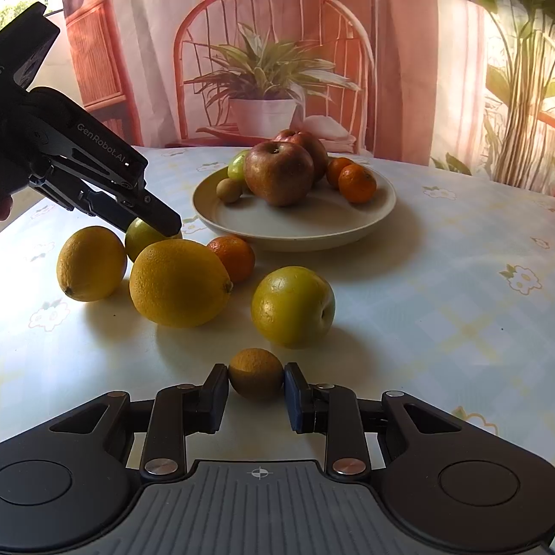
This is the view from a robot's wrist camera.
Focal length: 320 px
If the rule is 'grab the dark red apple at (278,170) unless it is farther from the camera than the green apple at (293,301)', should the dark red apple at (278,170) be grabbed? no
In a depth visualization where nearer surfaces are drawn brighter, which would appear brighter, the green apple at (293,301) or the dark red apple at (278,170)? the green apple
